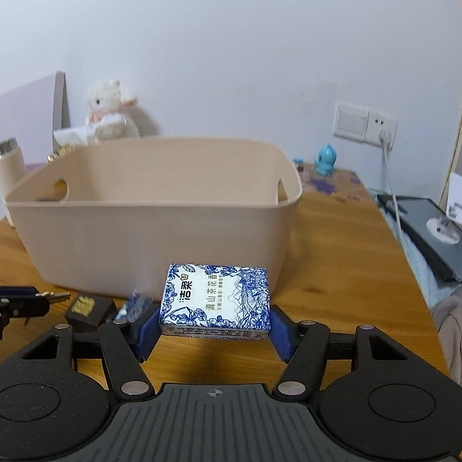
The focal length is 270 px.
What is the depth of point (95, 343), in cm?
8.4
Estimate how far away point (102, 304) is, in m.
0.220
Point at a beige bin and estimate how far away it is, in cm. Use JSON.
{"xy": [142, 206], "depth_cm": 17.9}
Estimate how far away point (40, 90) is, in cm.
59.3
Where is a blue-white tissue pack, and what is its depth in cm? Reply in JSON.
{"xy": [208, 300], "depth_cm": 13.4}
